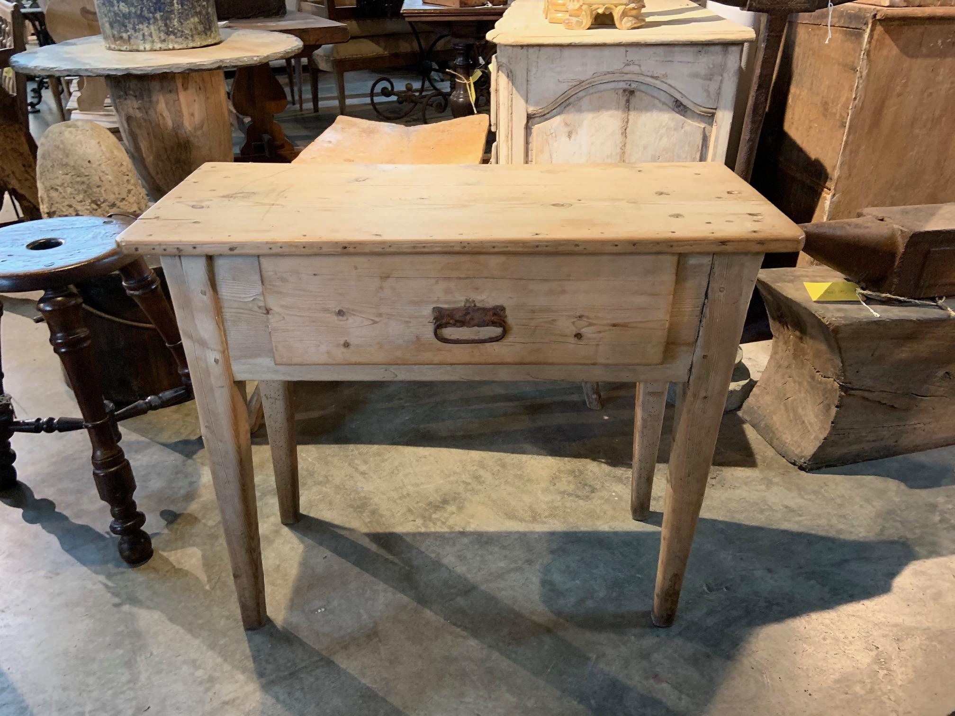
Question: Work out how far the wooden side table @ column 458, row 301 is from the camera's viewpoint. Give it in m.
Answer: 1.33 m

Question: Which one's nearer, the surface at column 727, row 473 or the surface at column 673, row 358?
Answer: the surface at column 673, row 358

Question: What distance is the table apron from the camera at (m)?
Answer: 1.33 m

Question: At what distance from the camera does the surface at column 513, row 275 appear (m)?
Answer: 1.32 m

Question: Estimate depth: the surface at column 587, row 233. Give it in m.
Answer: 1.28 m

